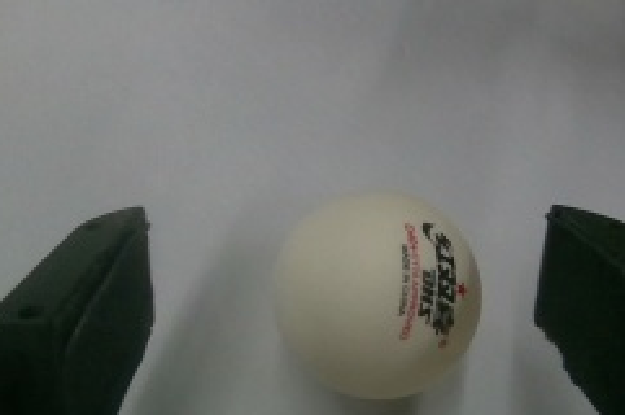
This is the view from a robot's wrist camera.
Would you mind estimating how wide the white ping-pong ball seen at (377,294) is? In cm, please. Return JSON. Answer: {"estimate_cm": 3.7}
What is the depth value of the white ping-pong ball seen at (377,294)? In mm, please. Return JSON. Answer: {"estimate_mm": 94}
